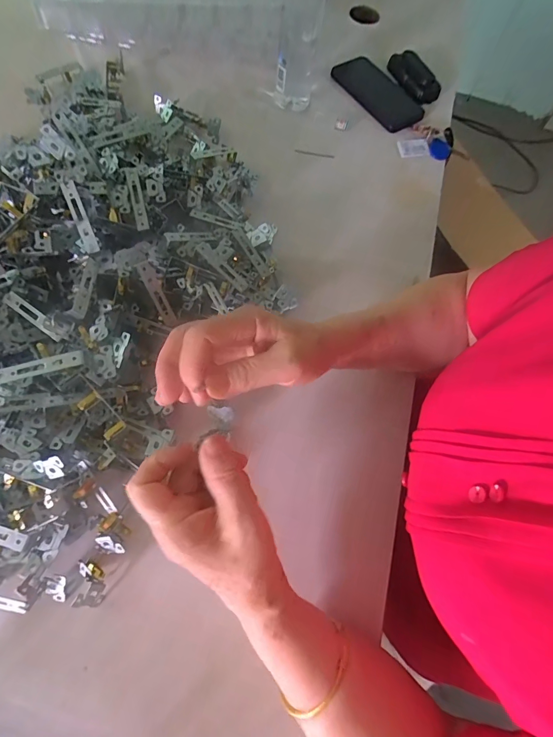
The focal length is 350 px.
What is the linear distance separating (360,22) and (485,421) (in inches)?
35.51

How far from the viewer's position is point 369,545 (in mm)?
357

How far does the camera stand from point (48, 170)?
36.0 centimetres

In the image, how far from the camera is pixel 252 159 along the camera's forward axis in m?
0.517

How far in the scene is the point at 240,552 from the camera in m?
0.237

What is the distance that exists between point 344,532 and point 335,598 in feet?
0.193

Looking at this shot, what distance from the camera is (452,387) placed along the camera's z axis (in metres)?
0.281

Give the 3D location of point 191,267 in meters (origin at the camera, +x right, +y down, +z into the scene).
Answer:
(-0.094, -0.112, 0.392)

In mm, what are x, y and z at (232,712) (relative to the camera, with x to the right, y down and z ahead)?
(-37, 289, 296)

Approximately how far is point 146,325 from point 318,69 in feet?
1.795

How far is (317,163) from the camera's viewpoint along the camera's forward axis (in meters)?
0.547

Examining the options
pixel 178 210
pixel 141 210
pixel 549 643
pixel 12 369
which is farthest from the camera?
pixel 178 210

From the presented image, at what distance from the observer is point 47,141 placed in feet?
1.105

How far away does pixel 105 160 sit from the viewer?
15.79 inches

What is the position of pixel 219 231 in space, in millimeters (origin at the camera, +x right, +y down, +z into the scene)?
(-71, -171, 441)

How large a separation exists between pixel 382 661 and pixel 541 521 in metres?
0.193

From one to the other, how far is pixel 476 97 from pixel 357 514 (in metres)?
2.517

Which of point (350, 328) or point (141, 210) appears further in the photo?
point (141, 210)

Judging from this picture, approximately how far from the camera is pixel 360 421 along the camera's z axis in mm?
390

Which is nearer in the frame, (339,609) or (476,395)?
(476,395)

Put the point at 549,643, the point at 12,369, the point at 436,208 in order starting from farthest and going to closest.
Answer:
the point at 436,208 → the point at 12,369 → the point at 549,643

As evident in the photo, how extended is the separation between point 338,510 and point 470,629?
0.160 metres
